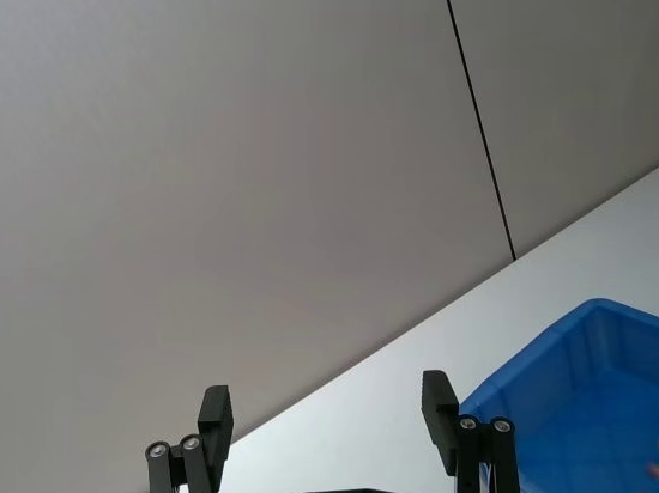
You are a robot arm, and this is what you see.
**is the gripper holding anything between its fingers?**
no, it's empty

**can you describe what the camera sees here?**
two black gripper fingers stick up at the bottom of the view, open and apart. behind them is a white surface with a blue plastic bin at the lower right, only partly in view. most of the rest is a plain greyish panel with a thin dark line running down it.

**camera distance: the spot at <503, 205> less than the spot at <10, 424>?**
no

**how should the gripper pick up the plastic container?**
pinch it by the rim

